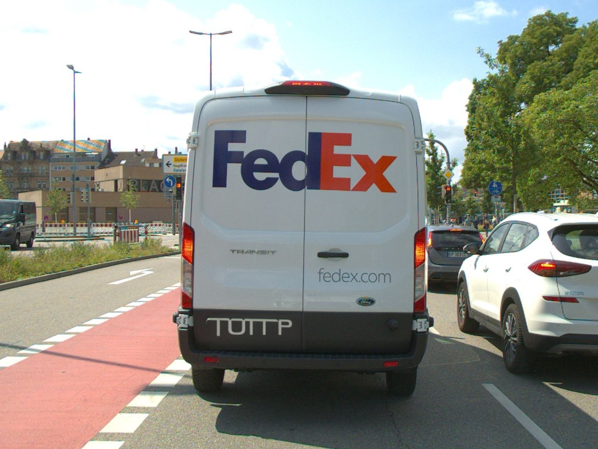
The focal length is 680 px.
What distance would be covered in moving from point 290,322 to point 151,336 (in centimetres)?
444

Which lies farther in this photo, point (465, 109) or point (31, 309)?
point (465, 109)

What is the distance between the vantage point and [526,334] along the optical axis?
677 centimetres

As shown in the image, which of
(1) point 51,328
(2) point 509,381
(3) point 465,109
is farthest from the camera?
(3) point 465,109

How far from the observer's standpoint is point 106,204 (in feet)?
260

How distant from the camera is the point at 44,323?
10027mm

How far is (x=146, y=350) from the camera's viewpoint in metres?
8.19

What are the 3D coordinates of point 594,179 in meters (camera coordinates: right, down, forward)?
(16.10, -2.36, 36.30)

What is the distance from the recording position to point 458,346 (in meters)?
8.41

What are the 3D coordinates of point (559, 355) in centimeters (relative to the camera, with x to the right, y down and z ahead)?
(269, 129, 693)

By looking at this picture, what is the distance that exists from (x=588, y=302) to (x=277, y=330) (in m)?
3.09

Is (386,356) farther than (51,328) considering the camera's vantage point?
No

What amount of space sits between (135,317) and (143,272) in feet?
28.2

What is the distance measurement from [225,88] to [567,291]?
3658 mm

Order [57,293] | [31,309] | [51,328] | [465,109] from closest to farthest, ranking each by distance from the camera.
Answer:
[51,328]
[31,309]
[57,293]
[465,109]

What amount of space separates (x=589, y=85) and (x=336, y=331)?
29330 mm

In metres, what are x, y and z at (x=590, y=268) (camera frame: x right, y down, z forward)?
(2.70, 0.39, 6.19)

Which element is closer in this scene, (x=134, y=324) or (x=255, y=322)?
(x=255, y=322)

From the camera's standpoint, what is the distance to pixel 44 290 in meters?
14.3

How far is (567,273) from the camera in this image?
6.30 metres

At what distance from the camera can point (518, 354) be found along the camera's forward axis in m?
7.03

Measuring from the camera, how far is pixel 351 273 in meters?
5.14

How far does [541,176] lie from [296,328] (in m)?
27.6
